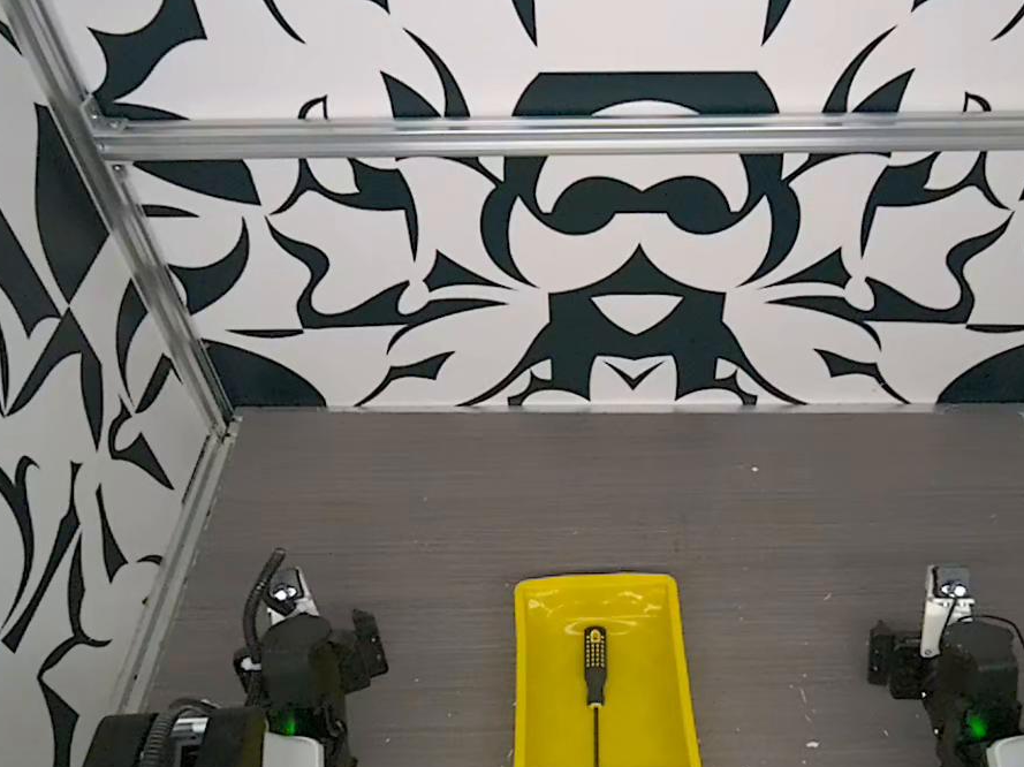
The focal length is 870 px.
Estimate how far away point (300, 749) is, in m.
0.683
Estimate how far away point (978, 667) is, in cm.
73.2
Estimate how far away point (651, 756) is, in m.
0.914
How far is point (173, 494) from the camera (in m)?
1.191
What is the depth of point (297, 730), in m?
0.752
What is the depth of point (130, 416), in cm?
107.1
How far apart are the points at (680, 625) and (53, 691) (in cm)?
66.0
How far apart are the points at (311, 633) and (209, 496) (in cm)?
53.5
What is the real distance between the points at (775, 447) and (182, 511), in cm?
83.1
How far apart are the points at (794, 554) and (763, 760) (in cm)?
27.4
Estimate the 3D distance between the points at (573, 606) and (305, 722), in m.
0.364
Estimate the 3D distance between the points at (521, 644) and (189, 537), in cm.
53.7
